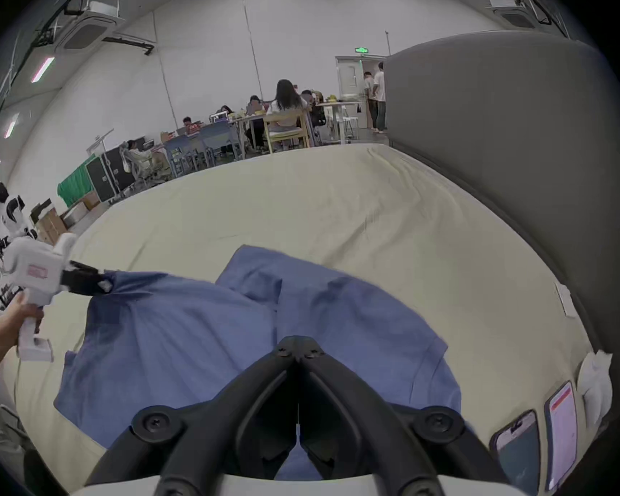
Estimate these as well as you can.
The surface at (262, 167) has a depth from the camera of 88.6cm.
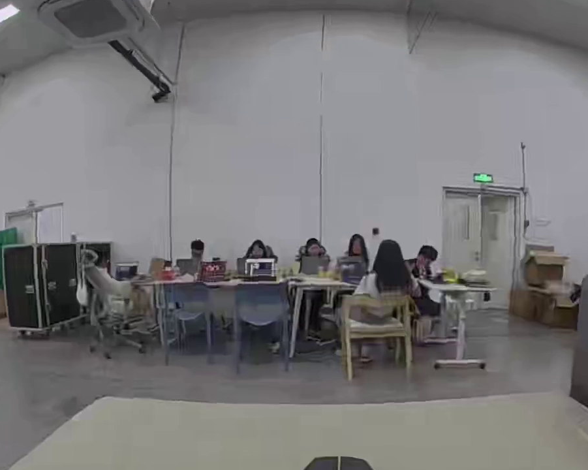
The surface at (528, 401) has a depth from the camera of 115.9cm.
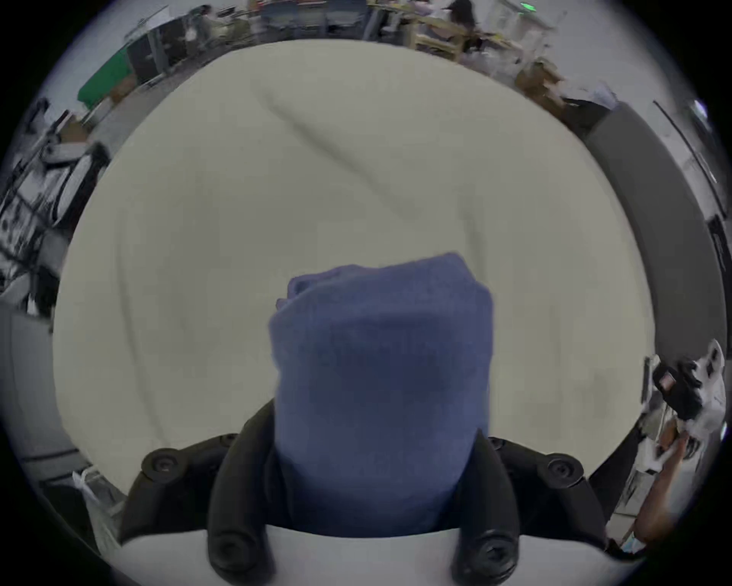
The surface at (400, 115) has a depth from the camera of 28.9cm.
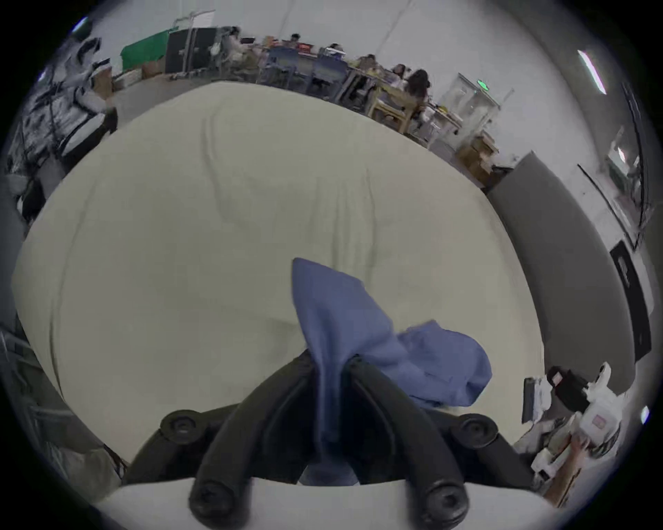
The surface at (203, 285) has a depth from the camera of 23.8cm.
